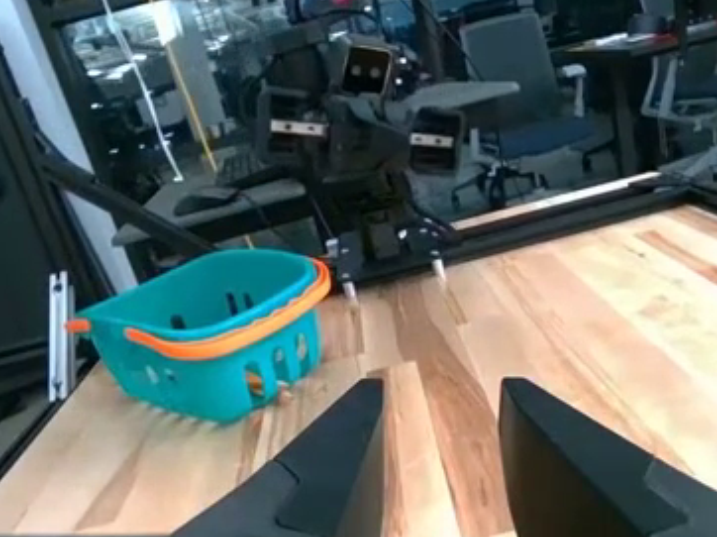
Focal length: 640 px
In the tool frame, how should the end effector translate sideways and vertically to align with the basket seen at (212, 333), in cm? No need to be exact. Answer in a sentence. It's 14 cm to the left and 13 cm down.
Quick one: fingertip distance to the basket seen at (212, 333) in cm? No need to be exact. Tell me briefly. About 38 cm.
